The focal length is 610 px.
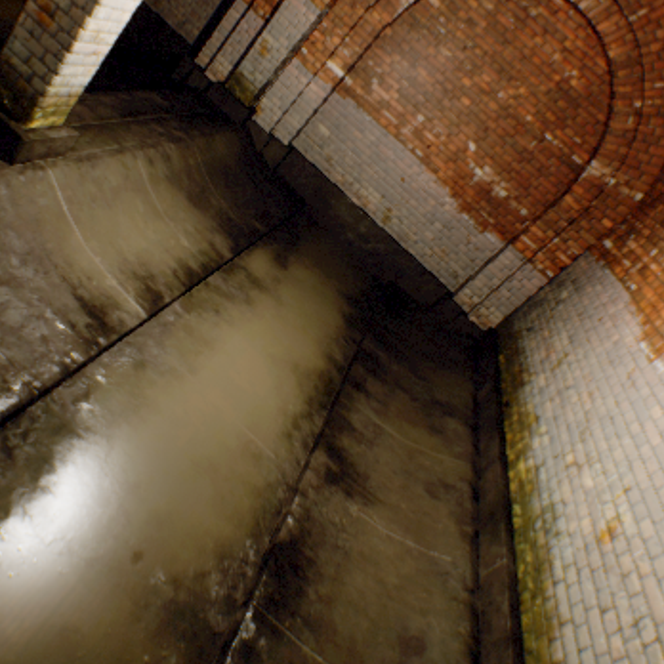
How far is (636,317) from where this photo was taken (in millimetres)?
5799

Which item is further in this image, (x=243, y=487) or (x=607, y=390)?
(x=607, y=390)

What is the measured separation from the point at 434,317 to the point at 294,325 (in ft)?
10.2

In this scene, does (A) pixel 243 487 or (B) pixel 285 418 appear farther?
(B) pixel 285 418

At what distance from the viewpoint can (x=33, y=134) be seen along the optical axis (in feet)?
12.9

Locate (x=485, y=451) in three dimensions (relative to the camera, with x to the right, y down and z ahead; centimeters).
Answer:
(140, 107, 604)

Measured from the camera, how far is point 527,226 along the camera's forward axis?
8.37 meters

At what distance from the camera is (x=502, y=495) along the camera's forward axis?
529cm

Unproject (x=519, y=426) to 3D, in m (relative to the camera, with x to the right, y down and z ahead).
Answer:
(1.74, 0.85, 6.11)

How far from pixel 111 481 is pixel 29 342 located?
960mm

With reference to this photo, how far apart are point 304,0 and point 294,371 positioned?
4.80m

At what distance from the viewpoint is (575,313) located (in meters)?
6.96

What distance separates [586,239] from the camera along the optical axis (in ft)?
26.2

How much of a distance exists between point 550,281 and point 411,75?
10.9 ft

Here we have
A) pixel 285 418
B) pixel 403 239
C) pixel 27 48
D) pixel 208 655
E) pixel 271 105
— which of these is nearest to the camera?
pixel 208 655

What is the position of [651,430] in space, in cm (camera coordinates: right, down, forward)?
(216, 64, 452)

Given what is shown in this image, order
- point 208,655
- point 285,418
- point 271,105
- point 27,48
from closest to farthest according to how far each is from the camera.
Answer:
point 208,655 → point 27,48 → point 285,418 → point 271,105

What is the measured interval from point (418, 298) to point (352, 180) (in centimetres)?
199

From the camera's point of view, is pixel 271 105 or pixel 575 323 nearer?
pixel 575 323

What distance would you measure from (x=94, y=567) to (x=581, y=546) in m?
3.00

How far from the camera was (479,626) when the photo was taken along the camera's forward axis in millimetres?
4294

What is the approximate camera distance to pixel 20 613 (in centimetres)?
276

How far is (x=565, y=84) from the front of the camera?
7728 millimetres
